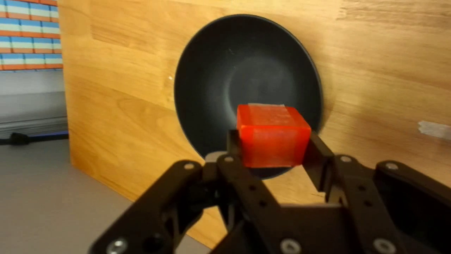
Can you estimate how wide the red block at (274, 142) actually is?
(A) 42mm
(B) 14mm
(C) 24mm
(A)
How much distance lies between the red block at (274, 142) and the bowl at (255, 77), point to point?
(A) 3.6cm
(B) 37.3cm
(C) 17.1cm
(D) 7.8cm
(C)
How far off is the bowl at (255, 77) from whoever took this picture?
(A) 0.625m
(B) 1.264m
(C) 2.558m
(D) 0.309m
(D)
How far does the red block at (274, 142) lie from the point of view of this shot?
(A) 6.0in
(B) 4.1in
(A)
